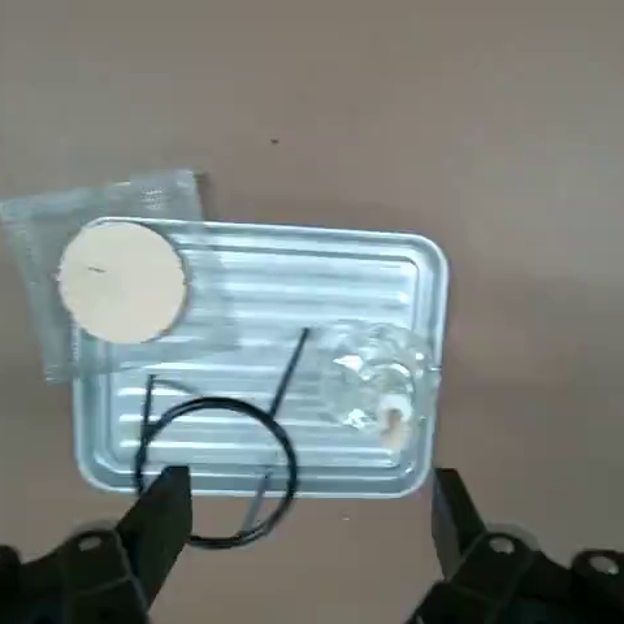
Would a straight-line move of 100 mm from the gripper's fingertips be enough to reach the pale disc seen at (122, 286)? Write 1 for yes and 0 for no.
0
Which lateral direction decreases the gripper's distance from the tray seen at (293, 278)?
left
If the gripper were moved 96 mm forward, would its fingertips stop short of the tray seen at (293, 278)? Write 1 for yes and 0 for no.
1
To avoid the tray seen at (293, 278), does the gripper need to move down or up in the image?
down
